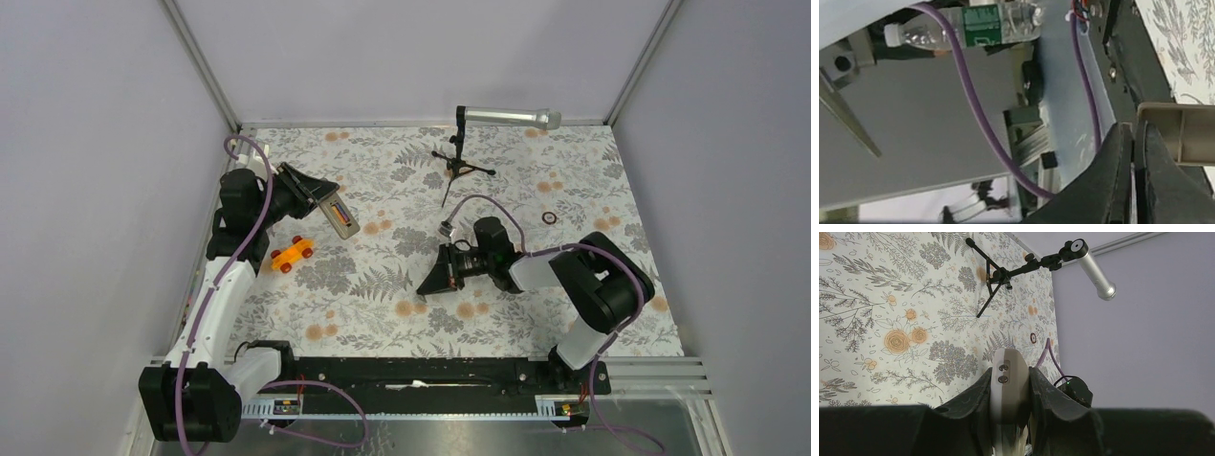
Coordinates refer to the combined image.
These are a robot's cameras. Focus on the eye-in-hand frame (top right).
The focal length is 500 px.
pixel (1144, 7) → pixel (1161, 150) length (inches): 9.5
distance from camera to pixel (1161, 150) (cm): 11.1
